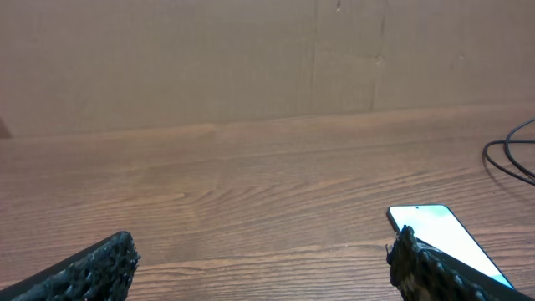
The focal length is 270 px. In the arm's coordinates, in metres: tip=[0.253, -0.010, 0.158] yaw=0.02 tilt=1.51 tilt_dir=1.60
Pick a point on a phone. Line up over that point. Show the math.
Phone: pixel (439, 229)
Going straight down, the gripper lands: below the image
Gap right in the image ≈ 0.192 m
Gap up in the image ≈ 0.158 m
Image right, in the arm's axes = (cos(yaw), sin(yaw)) = (cos(0.02), sin(0.02)) = (1.000, 0.020)
Image up, in the arm's axes = (-sin(yaw), cos(yaw)) = (-0.020, 1.000)
Move = gap right * image right + gap up * image up = 0.192 * (1.000, 0.020) + 0.158 * (-0.020, 1.000) = (0.189, 0.162) m
Target = tip + move = (0.253, -0.010) + (0.189, 0.162) = (0.442, 0.152) m
Distance to move = sqrt(0.189^2 + 0.162^2) = 0.249 m
Lined up before the move (within 0.02 m)? 0.249 >= 0.02, so no
